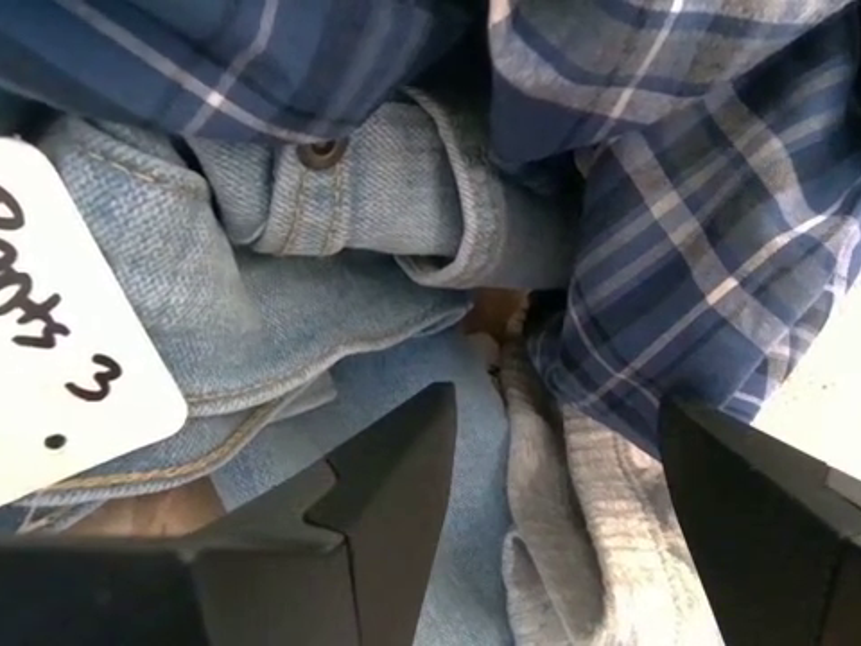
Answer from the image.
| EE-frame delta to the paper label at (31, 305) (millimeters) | left 77, up 29, back 18 |
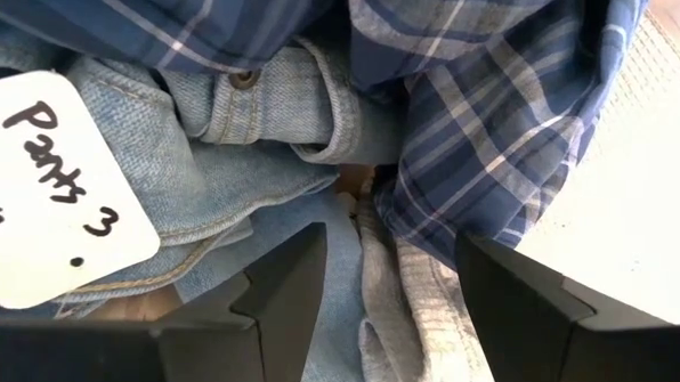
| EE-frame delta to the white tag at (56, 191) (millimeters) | left 78, up 26, back 19 |
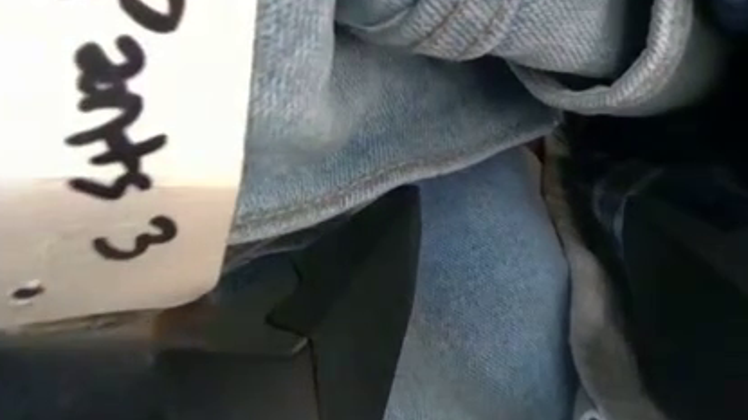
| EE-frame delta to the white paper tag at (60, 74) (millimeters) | left 43, up 43, back 50 |
